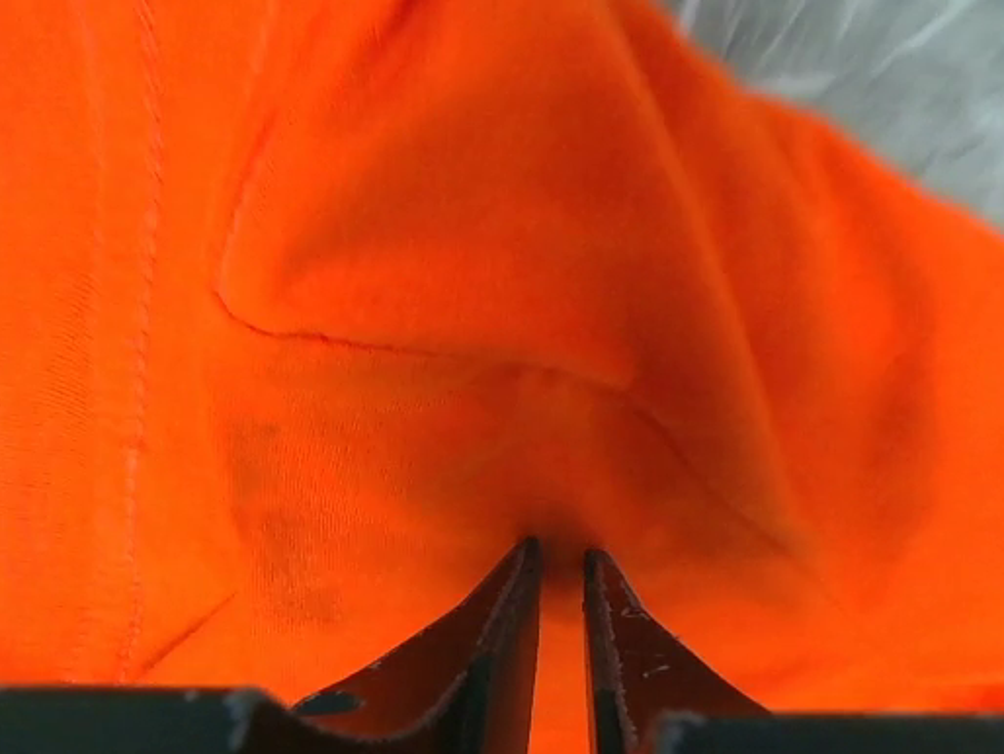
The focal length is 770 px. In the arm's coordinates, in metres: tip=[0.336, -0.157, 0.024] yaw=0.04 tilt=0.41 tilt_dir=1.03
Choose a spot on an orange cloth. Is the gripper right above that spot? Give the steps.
Orange cloth: pixel (370, 292)
Spot straight below the gripper: (553, 541)
Error right in the image ≈ -0.030 m
Error up in the image ≈ 0.052 m
Image right, in the arm's axes = (cos(yaw), sin(yaw)) = (cos(0.04), sin(0.04)) = (0.999, 0.040)
Image up, in the arm's axes = (-sin(yaw), cos(yaw)) = (-0.040, 0.999)
Move = error right × image right + error up × image up = -0.030 × (0.999, 0.040) + 0.052 × (-0.040, 0.999) = (-0.032, 0.051) m
New position = tip + move = (0.336, -0.157) + (-0.032, 0.051) = (0.304, -0.106) m
Distance to move = √((-0.032)² + 0.051²) = 0.060 m
Lined up (within 0.02 m)? 0.060 ≥ 0.02, so no
